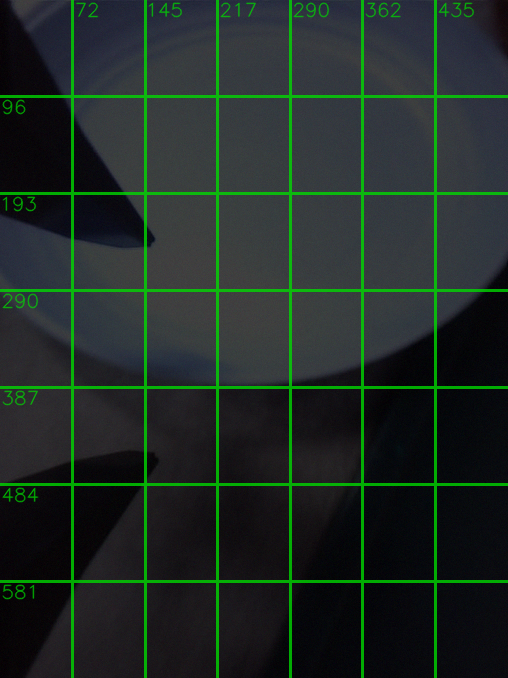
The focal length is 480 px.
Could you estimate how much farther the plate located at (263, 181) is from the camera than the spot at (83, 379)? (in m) Approx. 0.031 m
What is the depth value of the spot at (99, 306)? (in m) Approx. 0.166 m
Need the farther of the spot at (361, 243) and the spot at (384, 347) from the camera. The spot at (361, 243)
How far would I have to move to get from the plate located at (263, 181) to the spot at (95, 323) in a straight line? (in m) Approx. 0.087 m
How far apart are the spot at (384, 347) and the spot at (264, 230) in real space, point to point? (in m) Approx. 0.065 m
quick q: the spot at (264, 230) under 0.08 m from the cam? No
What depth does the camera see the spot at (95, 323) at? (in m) Approx. 0.160 m
